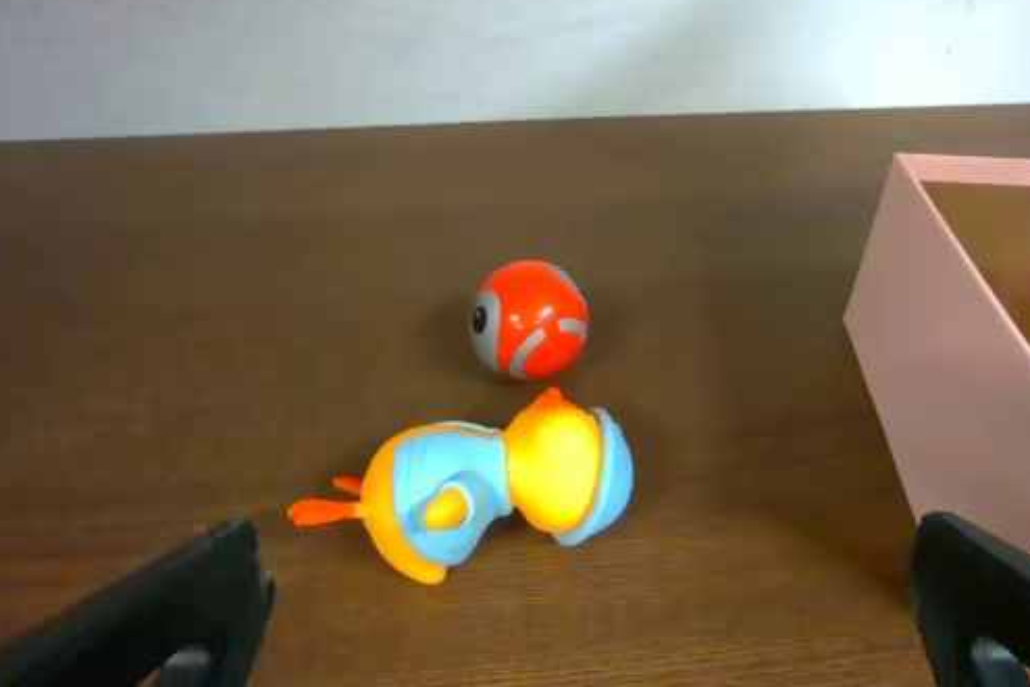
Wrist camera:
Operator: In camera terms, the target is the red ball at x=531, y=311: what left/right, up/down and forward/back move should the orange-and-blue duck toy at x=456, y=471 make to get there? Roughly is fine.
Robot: right: 1 inch, up: 2 inches, forward: 3 inches
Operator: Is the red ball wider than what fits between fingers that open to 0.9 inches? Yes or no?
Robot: yes
